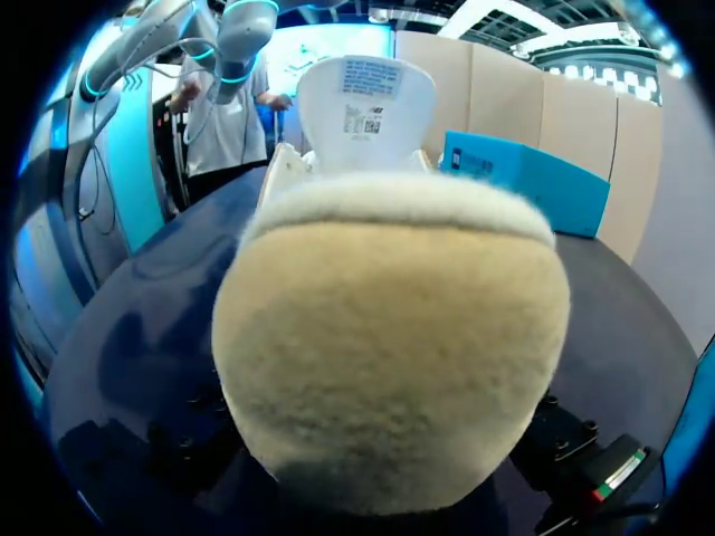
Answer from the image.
Check which of point column 289, row 120 and point column 216, row 208 is farther from the camera. Reply in plain English. It's point column 289, row 120.
How far is point column 280, row 87 located from point column 213, row 259? Reply in plain English. Approximately 175.2 centimeters.
which one is more distant point column 239, row 192 or point column 198, row 259
Reply in plain English. Point column 239, row 192 is deeper.
Between point column 213, row 259 and point column 263, row 170, which is at greater depth? Reply in plain English. Point column 263, row 170 is more distant.
